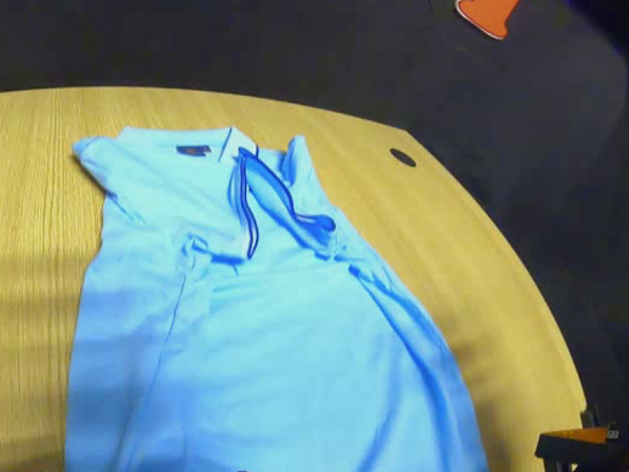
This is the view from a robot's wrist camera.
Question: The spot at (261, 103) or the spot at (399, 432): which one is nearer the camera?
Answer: The spot at (399, 432).

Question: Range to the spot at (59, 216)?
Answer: ~0.280 metres.

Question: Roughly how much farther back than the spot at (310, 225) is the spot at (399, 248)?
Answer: ~0.082 metres.

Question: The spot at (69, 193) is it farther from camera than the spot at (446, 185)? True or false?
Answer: False.

